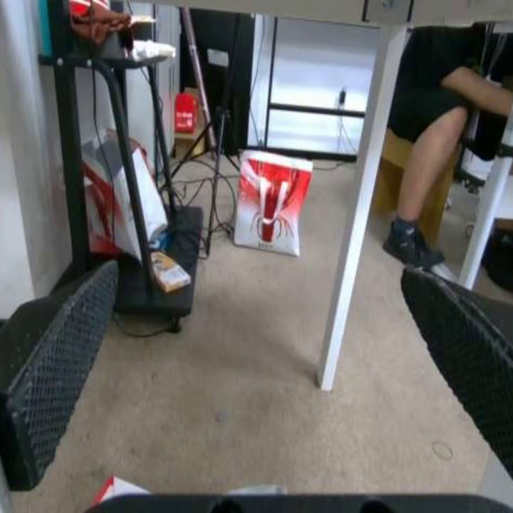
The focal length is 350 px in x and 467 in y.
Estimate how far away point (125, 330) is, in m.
1.066
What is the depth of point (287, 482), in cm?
73.0
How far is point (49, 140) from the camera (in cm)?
99.9
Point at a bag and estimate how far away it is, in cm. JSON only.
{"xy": [273, 180], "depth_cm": 145.8}
